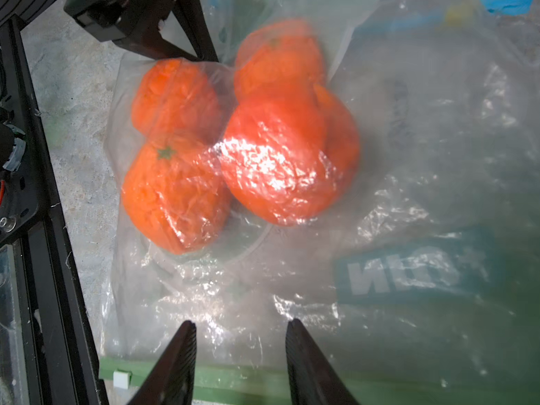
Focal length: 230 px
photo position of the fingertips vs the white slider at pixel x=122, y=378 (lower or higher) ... higher
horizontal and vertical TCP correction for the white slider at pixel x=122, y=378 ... left: 0.075 m; down: 0.078 m
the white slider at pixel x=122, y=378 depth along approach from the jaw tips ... 0.024 m
